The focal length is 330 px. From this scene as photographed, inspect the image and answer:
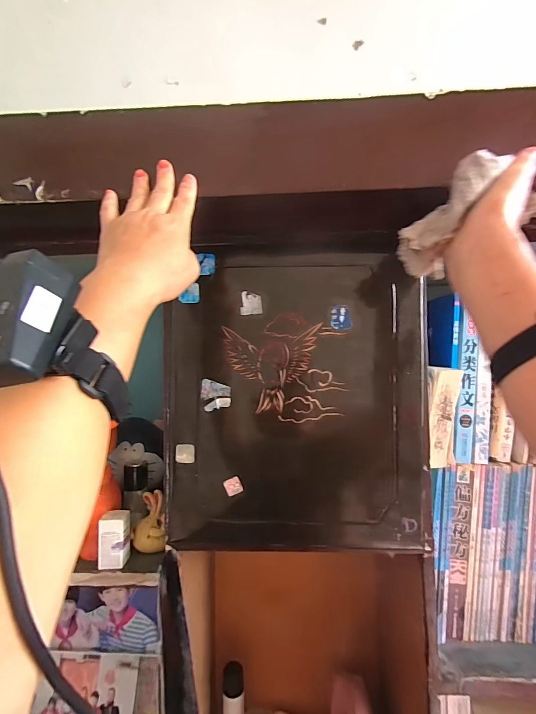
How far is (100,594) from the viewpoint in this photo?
67.8cm

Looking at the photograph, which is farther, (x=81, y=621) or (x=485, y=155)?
(x=81, y=621)

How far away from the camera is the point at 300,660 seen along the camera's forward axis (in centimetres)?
74.5

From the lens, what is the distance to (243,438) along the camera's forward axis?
0.75 meters

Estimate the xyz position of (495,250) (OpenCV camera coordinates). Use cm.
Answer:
(18.5, -8.7, 27.3)

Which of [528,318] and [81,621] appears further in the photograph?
[81,621]

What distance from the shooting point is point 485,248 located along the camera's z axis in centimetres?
27.8

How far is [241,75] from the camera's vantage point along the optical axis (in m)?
0.85

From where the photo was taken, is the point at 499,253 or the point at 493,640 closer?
the point at 499,253

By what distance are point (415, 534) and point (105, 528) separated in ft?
1.36

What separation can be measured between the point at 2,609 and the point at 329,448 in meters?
0.72

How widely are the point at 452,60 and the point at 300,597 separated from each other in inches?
52.68

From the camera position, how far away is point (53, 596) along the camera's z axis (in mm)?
152

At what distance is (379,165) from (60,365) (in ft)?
1.17

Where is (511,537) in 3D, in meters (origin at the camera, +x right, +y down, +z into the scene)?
(0.364, 0.270, 0.500)

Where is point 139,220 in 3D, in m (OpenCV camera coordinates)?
(-0.113, -0.120, 0.293)

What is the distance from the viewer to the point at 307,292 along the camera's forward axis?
58.6 centimetres

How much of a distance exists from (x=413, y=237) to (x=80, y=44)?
124.7 centimetres

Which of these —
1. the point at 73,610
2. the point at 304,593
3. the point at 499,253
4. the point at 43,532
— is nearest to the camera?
the point at 43,532

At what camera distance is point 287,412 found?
43.4 centimetres

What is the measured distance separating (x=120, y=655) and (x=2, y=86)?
4.941ft

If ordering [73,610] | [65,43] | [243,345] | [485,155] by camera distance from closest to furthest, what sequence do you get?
[485,155] → [243,345] → [73,610] → [65,43]

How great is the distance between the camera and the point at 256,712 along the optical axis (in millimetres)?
664
